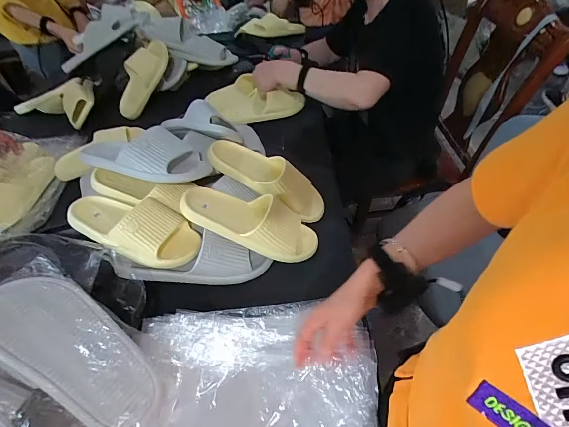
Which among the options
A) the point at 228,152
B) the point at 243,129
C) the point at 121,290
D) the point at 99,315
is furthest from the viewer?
the point at 243,129

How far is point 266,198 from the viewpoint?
2.131 ft

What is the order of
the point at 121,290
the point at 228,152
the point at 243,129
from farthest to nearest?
the point at 243,129, the point at 228,152, the point at 121,290

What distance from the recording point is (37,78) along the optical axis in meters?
1.571

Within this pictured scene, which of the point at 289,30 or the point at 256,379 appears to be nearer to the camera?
the point at 256,379

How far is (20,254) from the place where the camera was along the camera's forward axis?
0.600 m

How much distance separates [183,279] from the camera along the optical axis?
597mm

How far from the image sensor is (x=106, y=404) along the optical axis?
1.300 feet

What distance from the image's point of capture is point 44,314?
0.449 meters

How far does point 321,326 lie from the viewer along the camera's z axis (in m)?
0.434

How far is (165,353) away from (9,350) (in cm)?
18.3

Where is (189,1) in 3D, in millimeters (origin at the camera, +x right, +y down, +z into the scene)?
(-467, -1046, 1656)

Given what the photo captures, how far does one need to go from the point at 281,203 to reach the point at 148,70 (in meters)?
0.744

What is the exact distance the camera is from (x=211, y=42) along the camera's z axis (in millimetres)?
1225

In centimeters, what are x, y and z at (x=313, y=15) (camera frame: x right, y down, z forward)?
(12.8, -88.1, 149.9)

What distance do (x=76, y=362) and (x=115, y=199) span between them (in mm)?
333

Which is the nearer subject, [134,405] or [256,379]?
[134,405]

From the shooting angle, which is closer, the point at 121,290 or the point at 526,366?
the point at 526,366

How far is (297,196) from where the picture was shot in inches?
27.62

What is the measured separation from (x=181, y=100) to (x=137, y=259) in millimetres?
822

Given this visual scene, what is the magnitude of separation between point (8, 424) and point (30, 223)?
54.1 cm

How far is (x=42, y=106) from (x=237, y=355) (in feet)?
3.610

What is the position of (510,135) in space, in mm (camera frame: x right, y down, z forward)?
(717, -248, 1068)
